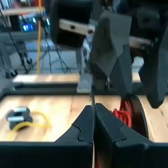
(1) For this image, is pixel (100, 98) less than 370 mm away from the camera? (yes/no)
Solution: no
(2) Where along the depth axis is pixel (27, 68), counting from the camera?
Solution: 2656 mm
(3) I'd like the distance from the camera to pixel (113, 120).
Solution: 77 mm
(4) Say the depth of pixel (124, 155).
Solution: 52 mm
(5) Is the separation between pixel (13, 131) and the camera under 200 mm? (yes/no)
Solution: no
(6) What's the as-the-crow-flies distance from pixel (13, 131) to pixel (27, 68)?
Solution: 2416 mm
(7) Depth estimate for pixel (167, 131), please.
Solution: 389 mm
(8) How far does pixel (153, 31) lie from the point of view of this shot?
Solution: 166 mm
